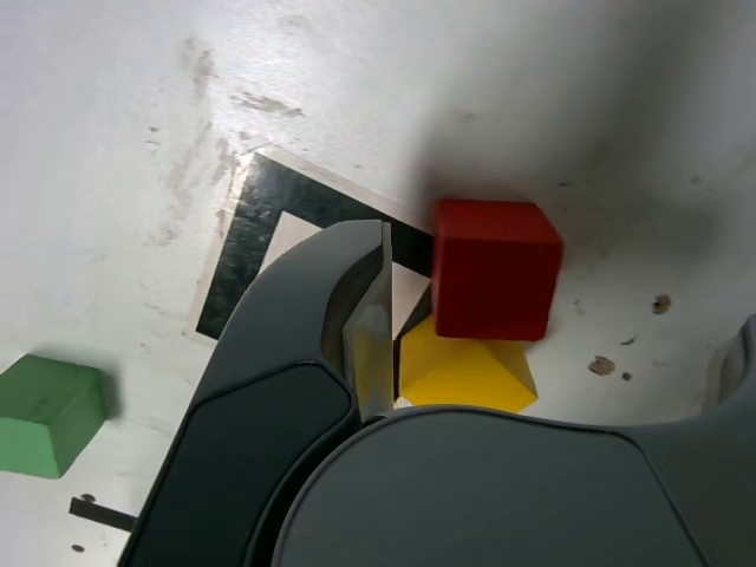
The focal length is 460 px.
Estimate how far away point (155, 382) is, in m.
0.249
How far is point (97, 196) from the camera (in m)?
0.199
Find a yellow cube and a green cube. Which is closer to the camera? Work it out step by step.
Yellow cube: at (468, 371), depth ≈ 18.8 cm
Green cube: at (49, 414), depth ≈ 21.8 cm
Comparison: 18.8 < 21.8
Answer: yellow cube
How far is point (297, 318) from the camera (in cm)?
8.6
